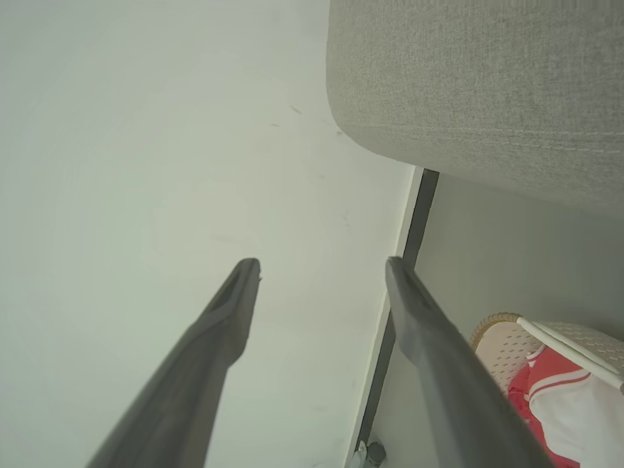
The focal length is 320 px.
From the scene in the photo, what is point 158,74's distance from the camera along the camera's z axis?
0.567 meters

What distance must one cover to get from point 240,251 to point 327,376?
0.462 m

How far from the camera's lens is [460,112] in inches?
8.14

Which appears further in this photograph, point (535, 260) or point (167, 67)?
point (167, 67)

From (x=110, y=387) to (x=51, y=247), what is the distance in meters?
0.369

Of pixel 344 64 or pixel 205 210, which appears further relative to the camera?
pixel 205 210

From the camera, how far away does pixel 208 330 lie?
8.1 centimetres

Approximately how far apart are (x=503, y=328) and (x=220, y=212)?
0.548 metres

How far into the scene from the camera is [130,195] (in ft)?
2.061

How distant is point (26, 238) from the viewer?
0.612m

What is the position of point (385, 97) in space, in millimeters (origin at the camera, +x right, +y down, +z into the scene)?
(67, -123, 291)

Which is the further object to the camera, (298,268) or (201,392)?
(298,268)

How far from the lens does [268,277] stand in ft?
2.439

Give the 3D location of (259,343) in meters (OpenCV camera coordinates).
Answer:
(-0.135, 0.280, 0.805)

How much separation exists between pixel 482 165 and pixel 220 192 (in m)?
0.528

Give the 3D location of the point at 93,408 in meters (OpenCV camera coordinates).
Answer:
(-0.544, 0.433, 0.776)

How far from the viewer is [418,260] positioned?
798 millimetres

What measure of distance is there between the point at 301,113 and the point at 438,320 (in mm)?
611

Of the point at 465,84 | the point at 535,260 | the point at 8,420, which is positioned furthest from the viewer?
the point at 8,420

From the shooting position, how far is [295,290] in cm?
77.0

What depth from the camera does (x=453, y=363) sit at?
0.213ft

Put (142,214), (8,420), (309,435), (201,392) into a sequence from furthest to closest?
(309,435)
(8,420)
(142,214)
(201,392)

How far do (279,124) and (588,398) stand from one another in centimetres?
62.8
